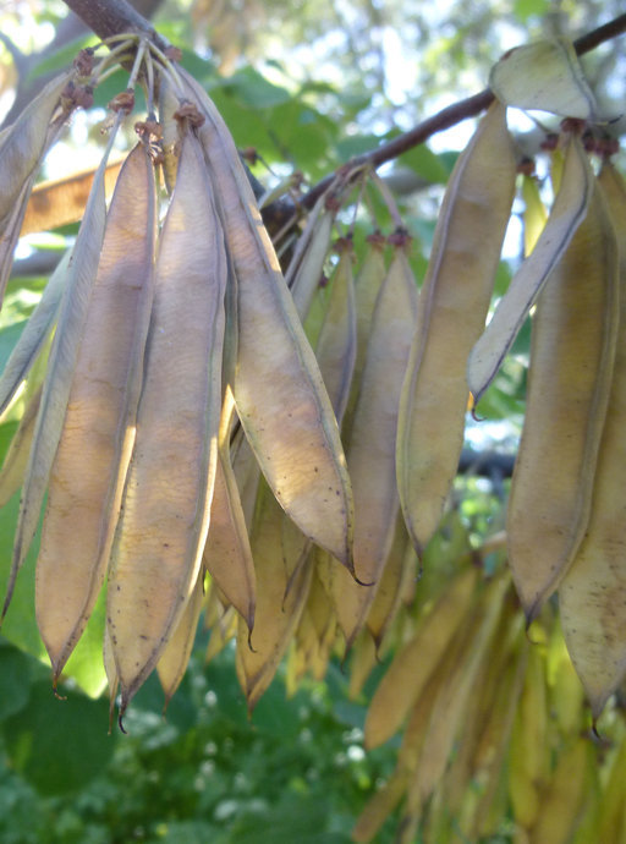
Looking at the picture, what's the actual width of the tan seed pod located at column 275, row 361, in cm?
1.3 cm
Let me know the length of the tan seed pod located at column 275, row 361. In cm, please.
8.6 cm
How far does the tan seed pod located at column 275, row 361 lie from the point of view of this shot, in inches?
7.9 in
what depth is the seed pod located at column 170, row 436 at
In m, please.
0.188 m
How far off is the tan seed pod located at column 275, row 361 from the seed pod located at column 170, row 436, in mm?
23 mm
